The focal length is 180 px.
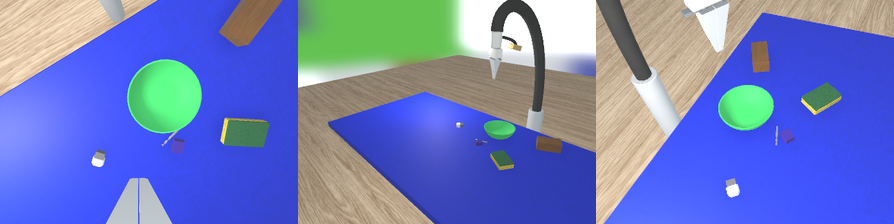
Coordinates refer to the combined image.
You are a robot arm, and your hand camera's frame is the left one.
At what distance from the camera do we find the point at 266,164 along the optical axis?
0.484 m

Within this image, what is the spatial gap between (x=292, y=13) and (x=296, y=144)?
311mm

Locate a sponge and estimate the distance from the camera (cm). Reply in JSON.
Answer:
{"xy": [245, 132], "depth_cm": 43.0}

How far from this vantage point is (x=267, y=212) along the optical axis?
525 mm

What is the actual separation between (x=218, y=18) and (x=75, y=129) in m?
0.410

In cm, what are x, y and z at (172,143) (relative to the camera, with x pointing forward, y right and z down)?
(45.4, 5.9, 8.0)

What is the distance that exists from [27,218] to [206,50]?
2.128 ft

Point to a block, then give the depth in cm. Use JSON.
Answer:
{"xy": [178, 146], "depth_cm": 44.0}

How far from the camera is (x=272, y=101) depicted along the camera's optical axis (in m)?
0.441

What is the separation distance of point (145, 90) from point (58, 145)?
0.842 feet

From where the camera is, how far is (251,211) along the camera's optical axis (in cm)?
52.2

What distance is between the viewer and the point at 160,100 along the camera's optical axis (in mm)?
422

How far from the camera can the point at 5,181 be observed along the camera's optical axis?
1.514ft

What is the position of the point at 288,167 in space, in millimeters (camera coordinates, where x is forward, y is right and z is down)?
(489, 372, 148)

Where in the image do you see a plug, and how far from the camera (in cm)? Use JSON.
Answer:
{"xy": [99, 158], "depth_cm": 43.8}

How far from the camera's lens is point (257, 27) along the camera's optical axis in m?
0.355

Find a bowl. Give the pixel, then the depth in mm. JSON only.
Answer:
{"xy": [164, 96], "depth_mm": 420}

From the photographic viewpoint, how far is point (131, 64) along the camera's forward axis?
0.403 metres
